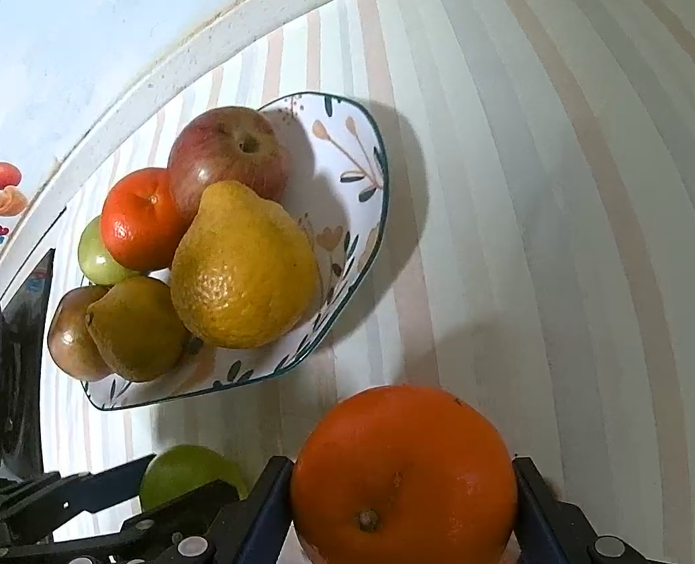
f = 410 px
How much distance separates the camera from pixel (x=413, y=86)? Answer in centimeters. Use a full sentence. From the viewpoint of this photo, pixel (x=413, y=86) is 21.3 cm away.
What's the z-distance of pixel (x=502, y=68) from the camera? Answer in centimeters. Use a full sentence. Along the camera's viewing axis, pixel (x=502, y=68) is 18.9 cm out.
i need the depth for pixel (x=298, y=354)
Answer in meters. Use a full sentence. In this image, the depth of pixel (x=298, y=354) is roughly 0.162 m.
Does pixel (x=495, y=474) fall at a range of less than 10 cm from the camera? Yes
